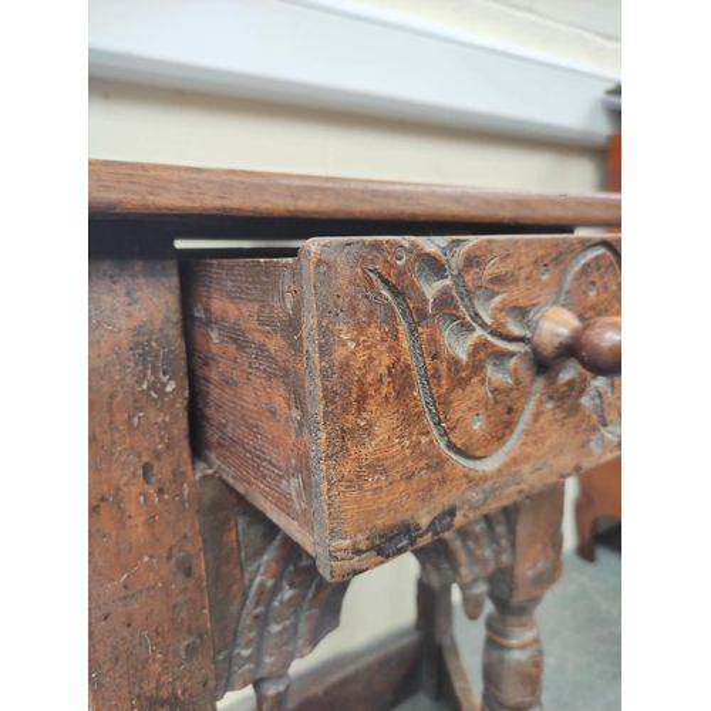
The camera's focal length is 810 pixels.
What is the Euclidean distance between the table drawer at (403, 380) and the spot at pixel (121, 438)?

210 millimetres.

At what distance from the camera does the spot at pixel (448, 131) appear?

1133 millimetres.

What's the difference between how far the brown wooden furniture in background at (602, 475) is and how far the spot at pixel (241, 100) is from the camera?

463 millimetres.

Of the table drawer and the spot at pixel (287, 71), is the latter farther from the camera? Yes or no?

Yes.

